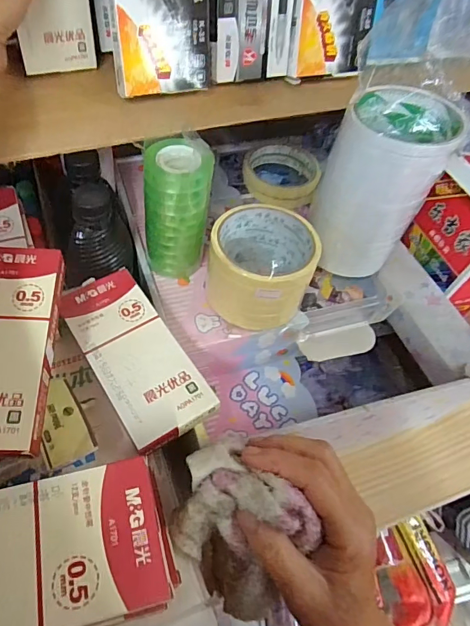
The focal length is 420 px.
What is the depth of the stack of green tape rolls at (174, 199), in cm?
36.9
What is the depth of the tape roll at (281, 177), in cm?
48.0
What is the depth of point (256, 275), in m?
0.339
